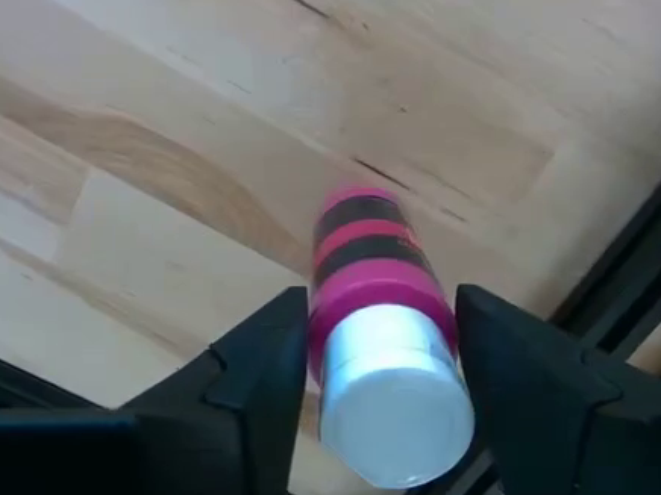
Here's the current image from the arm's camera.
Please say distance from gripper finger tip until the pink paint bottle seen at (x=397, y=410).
Straight-line range from the fingertips to the pink paint bottle seen at (x=397, y=410): 32mm.
